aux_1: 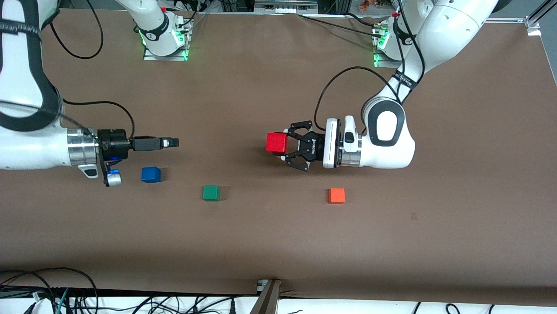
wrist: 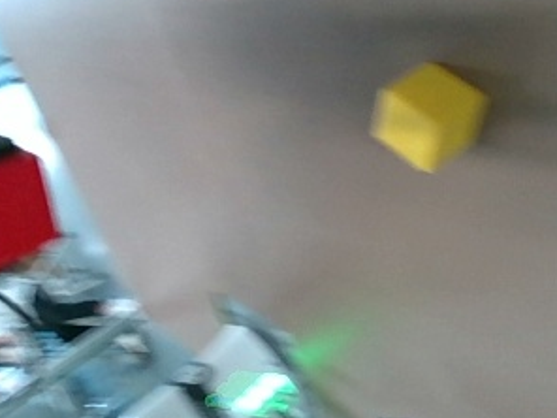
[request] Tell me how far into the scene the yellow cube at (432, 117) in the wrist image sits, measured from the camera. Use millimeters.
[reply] around 503 mm
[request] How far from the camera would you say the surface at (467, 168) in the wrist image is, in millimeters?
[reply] around 579 mm
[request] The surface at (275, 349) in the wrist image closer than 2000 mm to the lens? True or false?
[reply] true
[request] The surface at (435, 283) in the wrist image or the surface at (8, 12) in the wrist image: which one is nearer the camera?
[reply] the surface at (435, 283) in the wrist image
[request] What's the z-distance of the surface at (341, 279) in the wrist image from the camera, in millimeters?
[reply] around 842 mm
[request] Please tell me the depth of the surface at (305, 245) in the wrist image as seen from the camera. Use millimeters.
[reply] around 868 mm
